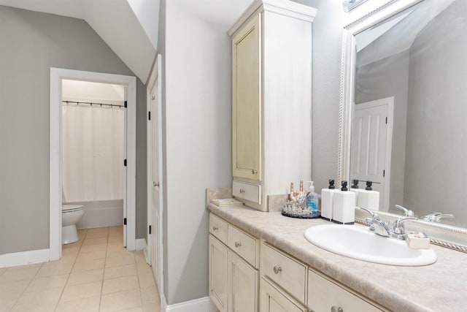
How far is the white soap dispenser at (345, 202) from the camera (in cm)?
134.4
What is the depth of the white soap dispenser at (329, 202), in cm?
143.0
